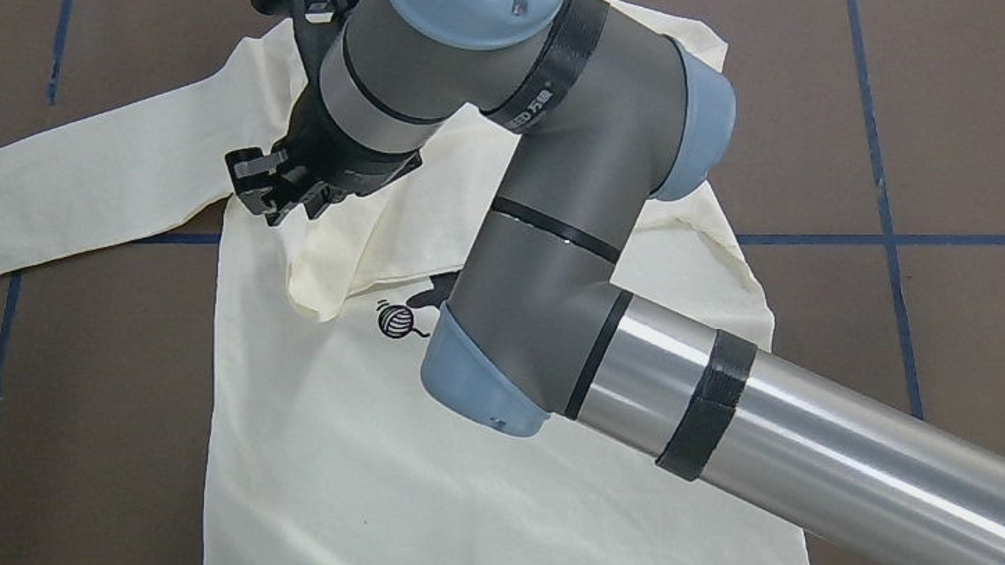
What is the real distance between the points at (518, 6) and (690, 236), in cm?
50.1
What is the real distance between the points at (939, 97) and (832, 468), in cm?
64.8
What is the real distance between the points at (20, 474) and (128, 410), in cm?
10.2
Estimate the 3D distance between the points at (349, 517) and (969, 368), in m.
0.56
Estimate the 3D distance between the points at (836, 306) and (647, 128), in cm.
46.7
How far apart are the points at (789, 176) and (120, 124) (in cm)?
64.5
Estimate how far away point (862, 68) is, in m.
0.97
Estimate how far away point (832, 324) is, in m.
0.87
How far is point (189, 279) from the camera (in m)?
0.89
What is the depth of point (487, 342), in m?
0.49
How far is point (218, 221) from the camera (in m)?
0.90
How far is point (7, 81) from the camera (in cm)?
95.3
